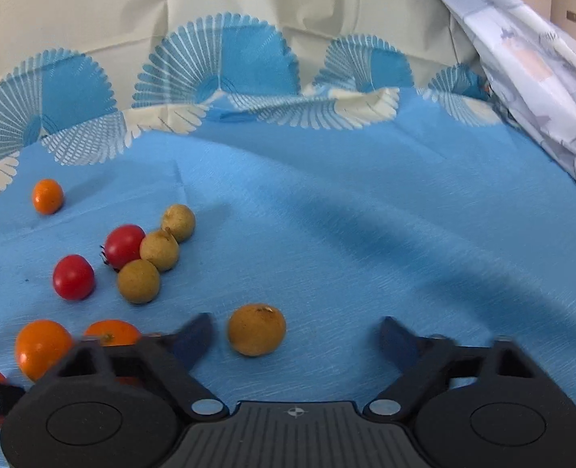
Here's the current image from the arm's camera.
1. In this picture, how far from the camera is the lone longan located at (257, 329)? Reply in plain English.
0.128 metres.
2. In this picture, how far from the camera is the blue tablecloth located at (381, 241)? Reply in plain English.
0.171 metres.
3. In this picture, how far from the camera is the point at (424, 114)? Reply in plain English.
0.405 metres.
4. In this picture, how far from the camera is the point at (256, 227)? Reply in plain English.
0.207 metres.
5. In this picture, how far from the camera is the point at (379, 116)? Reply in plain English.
0.403 metres.
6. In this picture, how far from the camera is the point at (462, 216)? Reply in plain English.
0.227 metres.
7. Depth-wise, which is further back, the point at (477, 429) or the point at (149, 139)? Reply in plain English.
The point at (149, 139) is further.
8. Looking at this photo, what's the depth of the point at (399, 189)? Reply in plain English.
It's about 0.256 metres away.
